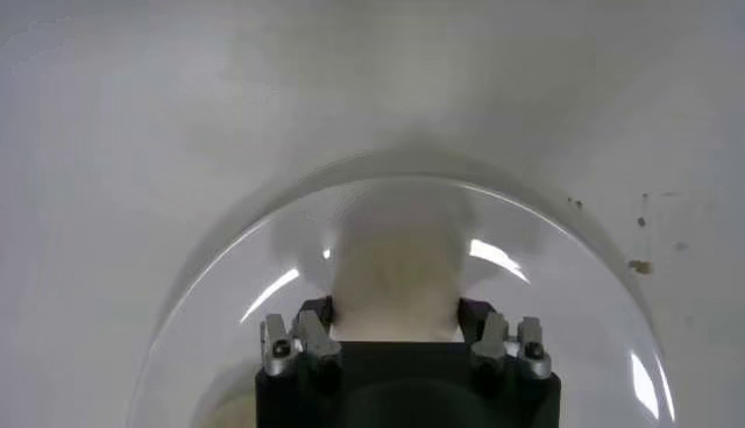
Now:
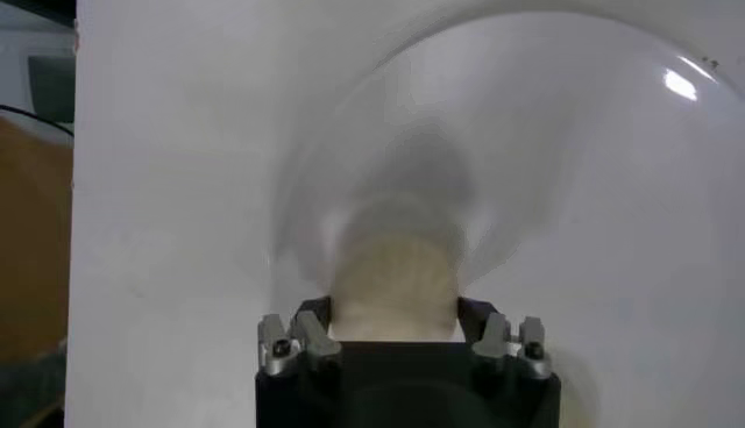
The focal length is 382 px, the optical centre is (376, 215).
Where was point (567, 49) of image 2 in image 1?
[423, 204]
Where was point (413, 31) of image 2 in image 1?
[284, 184]
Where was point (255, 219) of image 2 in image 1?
[130, 374]
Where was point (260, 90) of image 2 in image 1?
[135, 244]
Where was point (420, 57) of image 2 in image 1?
[281, 218]
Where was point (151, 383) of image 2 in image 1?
out of view
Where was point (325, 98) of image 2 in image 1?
[199, 250]
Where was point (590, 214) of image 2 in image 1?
hidden
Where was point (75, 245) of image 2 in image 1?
out of view
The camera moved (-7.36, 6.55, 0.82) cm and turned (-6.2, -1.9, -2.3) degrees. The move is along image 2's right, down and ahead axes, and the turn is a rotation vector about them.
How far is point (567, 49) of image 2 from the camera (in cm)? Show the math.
In image 1: (423, 204)
Lens distortion: small
Without the rotation = (423, 204) rotated by (6.2, 1.9, 2.3) degrees = (438, 164)
Disparity in x = 438 - 567 = -129 px
Pixels from centre = 438 - 376 = 62 px
Depth = (focal length * move right - pixels from centre * move ahead) / disparity = (382 * (-7.36) - 62 * 0.82) / (-129) = (-2811.52 - 50.84) / (-129) = -2862.36 / (-129) = 22.2 cm
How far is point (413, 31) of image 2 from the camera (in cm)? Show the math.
In image 1: (284, 184)
Lens distortion: small
Without the rotation = (284, 184) rotated by (6.2, 1.9, 2.3) degrees = (298, 139)
Disparity in x = 298 - 413 = -115 px
Pixels from centre = 298 - 376 = -78 px
Depth = (focal length * move right - pixels from centre * move ahead) / disparity = (382 * (-7.36) - (-78) * 0.82) / (-115) = (-2811.52 - (-63.96)) / (-115) = -2747.56 / (-115) = 23.9 cm
